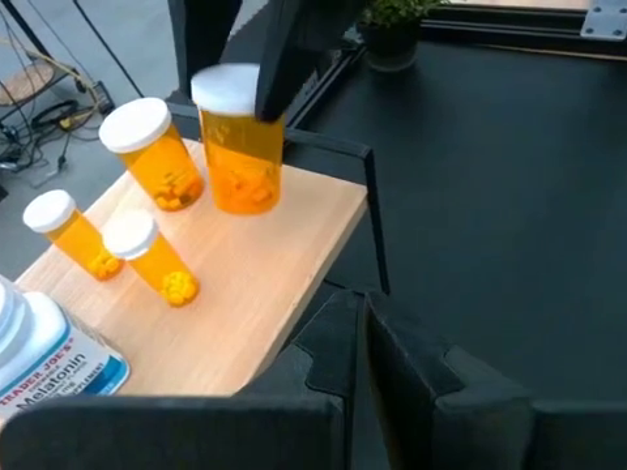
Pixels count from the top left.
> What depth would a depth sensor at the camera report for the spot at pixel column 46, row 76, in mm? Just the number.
2322
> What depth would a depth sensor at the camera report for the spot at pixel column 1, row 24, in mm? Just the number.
2721
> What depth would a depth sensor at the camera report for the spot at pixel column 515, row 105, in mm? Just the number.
519
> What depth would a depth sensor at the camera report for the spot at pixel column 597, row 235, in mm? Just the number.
388
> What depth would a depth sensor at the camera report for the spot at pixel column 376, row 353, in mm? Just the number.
88
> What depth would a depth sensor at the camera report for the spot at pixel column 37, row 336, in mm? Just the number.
181
